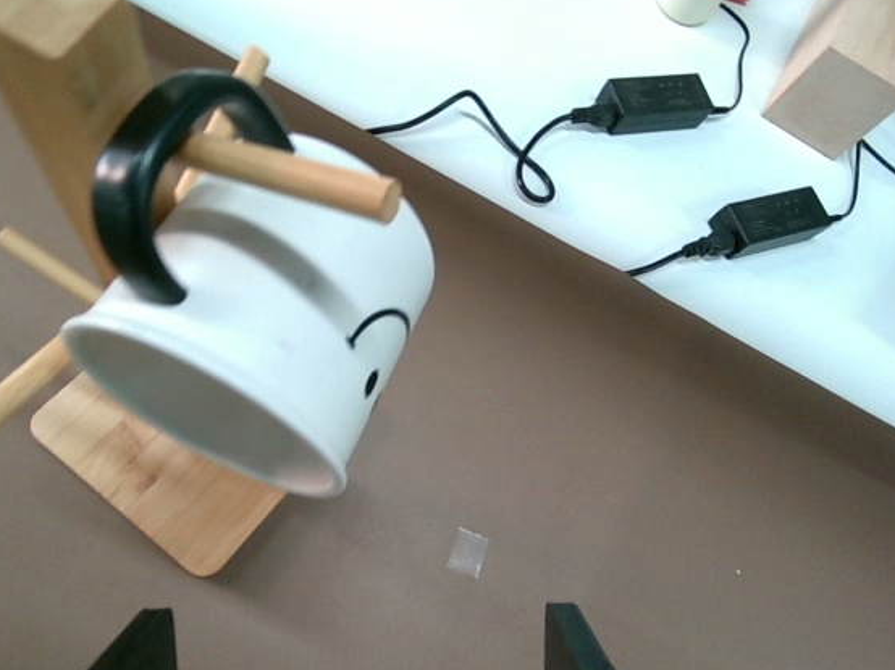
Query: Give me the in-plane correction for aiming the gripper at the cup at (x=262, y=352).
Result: Left by 2.6cm; up by 7.0cm.
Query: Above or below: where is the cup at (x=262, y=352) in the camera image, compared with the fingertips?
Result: Above.
